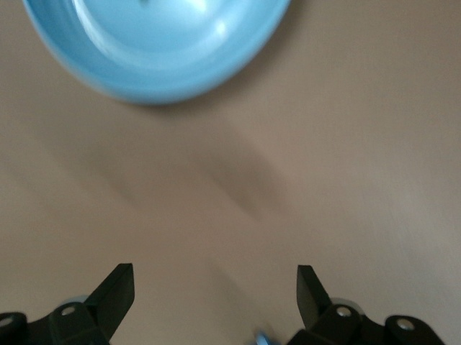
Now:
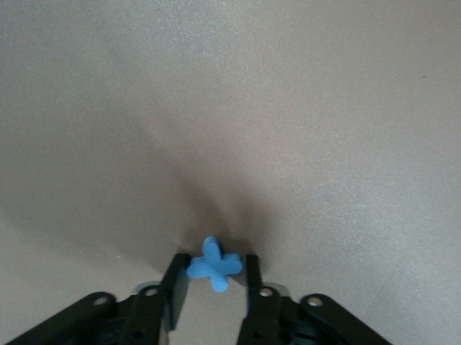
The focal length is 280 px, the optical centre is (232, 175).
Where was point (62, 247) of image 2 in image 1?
[181, 333]
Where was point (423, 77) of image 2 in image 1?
[411, 232]
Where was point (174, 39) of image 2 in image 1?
[246, 216]
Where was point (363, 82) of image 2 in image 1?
[369, 237]
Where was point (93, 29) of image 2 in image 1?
[198, 212]
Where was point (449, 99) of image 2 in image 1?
[431, 246]
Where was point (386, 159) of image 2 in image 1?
[391, 283]
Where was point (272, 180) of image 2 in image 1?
hidden
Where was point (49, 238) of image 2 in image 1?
[173, 328]
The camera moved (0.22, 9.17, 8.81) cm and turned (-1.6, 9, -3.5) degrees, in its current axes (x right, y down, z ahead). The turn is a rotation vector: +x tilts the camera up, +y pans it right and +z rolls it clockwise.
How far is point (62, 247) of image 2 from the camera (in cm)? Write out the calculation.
Same point in image 1: (181, 333)
Lens distortion: small
Corrected for the turn = (181, 333) rotated by (1.6, -9, 3.5) degrees = (125, 325)
Disparity in y = 325 - 247 = 78 px
Pixels from centre = 325 - 175 = 150 px
Depth = (focal length * move down - pixels from centre * move ahead) / disparity = (280 * 9.17 - 150 * 8.81) / 78 = (2567.6 - 1321.5) / 78 = 1246.1 / 78 = 16.0 cm
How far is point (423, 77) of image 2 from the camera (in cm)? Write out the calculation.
Same point in image 1: (411, 232)
Lens distortion: small
Corrected for the turn = (411, 232) rotated by (1.6, -9, 3.5) degrees = (350, 228)
Disparity in y = 228 - 77 = 151 px
Pixels from centre = 228 - 175 = 53 px
Depth = (focal length * move down - pixels from centre * move ahead) / disparity = (280 * 9.17 - 53 * 8.81) / 151 = (2567.6 - 466.93) / 151 = 2100.67 / 151 = 13.9 cm
